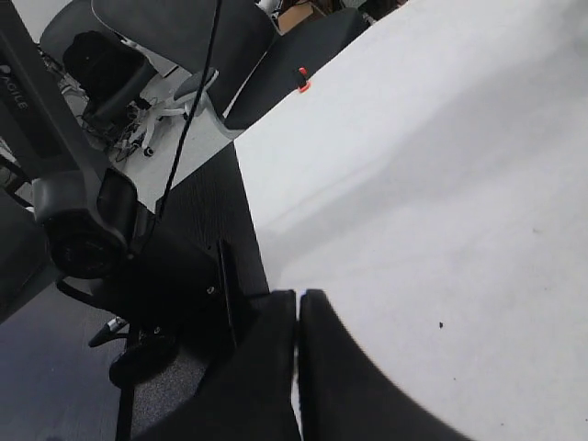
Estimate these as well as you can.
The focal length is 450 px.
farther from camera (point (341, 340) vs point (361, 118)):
Point (361, 118).
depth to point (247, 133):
61 centimeters.
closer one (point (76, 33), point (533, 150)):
Point (533, 150).
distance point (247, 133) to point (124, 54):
262 centimeters.
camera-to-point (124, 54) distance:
287 centimeters.
